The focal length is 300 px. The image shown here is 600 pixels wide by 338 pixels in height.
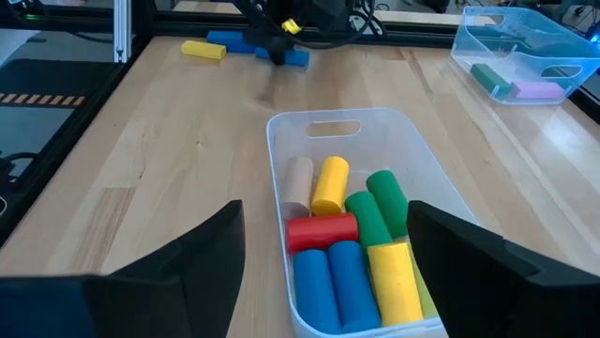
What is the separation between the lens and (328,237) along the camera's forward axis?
25.7 centimetres

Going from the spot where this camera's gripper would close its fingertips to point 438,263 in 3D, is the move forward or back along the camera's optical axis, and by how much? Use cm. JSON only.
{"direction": "back", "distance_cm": 2.4}

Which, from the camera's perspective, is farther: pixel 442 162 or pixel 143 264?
pixel 442 162

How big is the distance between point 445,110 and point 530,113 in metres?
0.134

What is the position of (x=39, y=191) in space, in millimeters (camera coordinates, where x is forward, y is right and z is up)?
(304, -263, -24)

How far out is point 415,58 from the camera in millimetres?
563

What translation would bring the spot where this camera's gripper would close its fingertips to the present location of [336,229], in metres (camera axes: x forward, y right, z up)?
(0.151, 0.020, -0.034)

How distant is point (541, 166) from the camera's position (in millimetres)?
376

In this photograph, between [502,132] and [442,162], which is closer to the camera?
[442,162]

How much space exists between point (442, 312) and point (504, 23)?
2.252 ft

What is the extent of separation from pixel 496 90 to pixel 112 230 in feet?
1.778

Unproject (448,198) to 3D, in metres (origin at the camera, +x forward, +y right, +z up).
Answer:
(0.245, 0.120, -0.025)

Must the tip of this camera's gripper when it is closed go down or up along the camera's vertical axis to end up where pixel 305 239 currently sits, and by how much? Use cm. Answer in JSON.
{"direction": "down", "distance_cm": 4.2}

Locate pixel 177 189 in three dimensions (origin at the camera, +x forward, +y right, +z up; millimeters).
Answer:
(318, -128, -23)

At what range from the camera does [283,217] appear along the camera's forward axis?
0.279m

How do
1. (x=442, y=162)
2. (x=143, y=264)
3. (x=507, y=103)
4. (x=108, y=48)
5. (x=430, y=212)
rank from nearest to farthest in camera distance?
1. (x=143, y=264)
2. (x=430, y=212)
3. (x=442, y=162)
4. (x=507, y=103)
5. (x=108, y=48)

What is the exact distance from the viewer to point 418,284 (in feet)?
0.742

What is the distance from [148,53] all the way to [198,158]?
0.292 m

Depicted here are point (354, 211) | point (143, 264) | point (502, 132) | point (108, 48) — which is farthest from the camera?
point (108, 48)

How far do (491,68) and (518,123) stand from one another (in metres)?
0.104

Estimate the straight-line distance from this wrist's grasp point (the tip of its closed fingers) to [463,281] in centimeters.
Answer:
4.7

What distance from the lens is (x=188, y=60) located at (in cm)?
51.1

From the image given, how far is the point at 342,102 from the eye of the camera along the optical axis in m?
0.448

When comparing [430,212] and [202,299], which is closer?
[202,299]

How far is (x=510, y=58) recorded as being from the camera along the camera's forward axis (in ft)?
1.441

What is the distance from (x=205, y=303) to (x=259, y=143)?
0.313 meters

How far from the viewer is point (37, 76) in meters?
1.709
